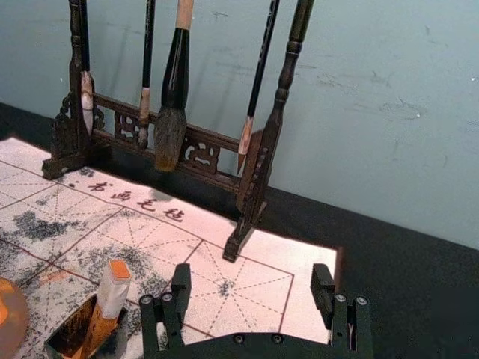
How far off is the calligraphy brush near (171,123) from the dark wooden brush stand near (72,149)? 175 millimeters
